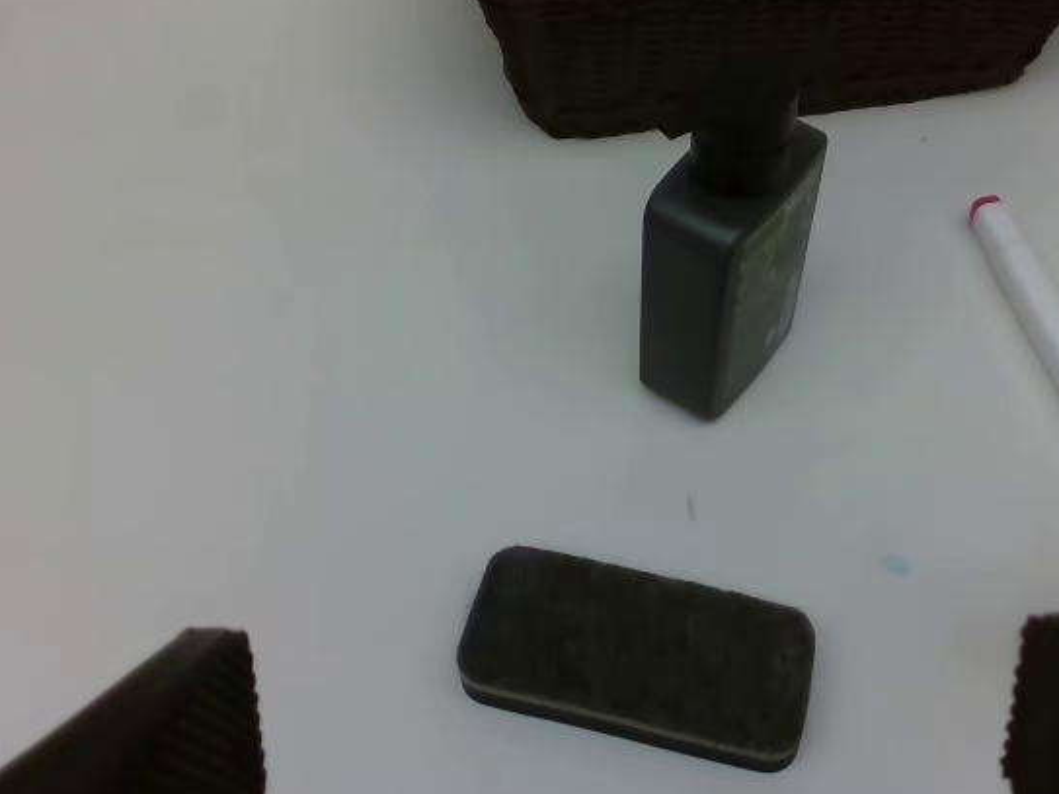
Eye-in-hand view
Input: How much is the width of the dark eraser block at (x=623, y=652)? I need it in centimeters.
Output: 5.3 cm
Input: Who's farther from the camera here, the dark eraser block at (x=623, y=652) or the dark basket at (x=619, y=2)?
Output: The dark basket
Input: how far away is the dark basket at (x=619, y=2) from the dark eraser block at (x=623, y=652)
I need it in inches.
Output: 9.9 in
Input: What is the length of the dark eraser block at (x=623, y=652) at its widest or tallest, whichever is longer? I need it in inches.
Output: 4.3 in
